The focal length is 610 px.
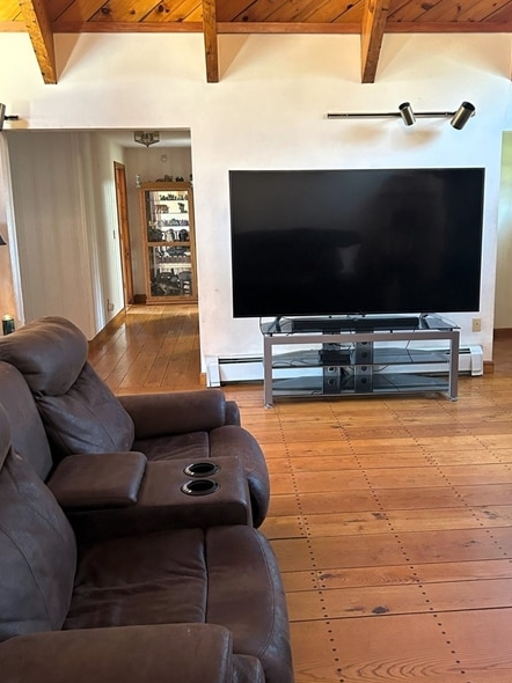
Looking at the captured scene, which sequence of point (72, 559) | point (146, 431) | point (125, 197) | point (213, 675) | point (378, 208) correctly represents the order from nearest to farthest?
1. point (213, 675)
2. point (72, 559)
3. point (146, 431)
4. point (378, 208)
5. point (125, 197)

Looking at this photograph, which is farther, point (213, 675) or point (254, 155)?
point (254, 155)

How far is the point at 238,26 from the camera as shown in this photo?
181 inches

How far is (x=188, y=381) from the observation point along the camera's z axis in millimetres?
5255

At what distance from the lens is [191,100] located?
472 centimetres

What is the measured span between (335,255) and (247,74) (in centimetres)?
157

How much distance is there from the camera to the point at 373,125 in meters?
4.79

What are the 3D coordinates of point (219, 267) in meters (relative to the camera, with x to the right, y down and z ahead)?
(-0.30, -0.60, 5.01)

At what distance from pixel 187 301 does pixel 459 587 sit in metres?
7.45

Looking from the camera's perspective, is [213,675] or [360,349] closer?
[213,675]

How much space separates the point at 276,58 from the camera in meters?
4.67

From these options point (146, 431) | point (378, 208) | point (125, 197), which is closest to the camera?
point (146, 431)

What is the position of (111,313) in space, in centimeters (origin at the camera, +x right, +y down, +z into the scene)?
(-182, -37, 786)

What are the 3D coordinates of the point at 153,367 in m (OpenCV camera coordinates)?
(-0.94, 0.24, 5.70)

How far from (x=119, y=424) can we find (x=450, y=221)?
10.2ft

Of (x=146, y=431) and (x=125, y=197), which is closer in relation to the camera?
(x=146, y=431)

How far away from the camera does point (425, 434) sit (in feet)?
13.0

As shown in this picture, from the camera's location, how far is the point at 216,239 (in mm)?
4947

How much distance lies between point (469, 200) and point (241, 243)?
69.3 inches

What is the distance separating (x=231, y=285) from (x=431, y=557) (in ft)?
9.67

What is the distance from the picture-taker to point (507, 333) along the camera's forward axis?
21.4 feet

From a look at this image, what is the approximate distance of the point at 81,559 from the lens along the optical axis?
1.89 metres

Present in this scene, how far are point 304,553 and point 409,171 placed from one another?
3.03m
